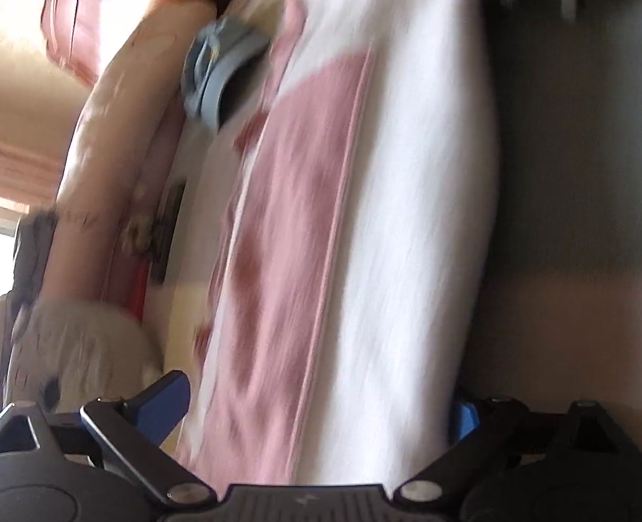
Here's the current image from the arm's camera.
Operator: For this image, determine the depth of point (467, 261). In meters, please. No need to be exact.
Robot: 0.12
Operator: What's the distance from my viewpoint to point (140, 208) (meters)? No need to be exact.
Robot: 0.67
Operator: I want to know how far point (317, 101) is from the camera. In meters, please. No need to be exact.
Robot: 0.22
